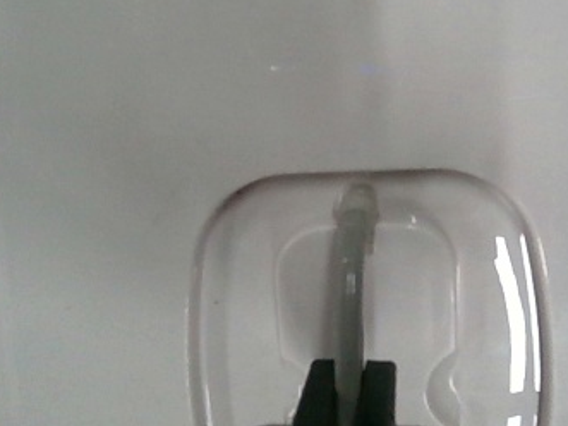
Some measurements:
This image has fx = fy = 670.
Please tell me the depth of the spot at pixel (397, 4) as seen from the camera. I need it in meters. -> about 0.151 metres
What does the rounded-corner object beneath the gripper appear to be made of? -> It appears to be made of clear plastic.
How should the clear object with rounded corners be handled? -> It should be handled gently, without excessive force, to avoid cracking or scratching it.
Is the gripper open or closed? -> The gripper is mostly closed, with its two dark fingers on either side of the narrow grey bar.
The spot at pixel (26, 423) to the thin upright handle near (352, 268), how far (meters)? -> about 0.103 metres
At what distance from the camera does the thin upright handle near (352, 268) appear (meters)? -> about 0.159 metres
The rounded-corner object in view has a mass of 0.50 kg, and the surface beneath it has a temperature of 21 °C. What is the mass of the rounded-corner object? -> The mass of the rounded-corner object is 0.50 kg.
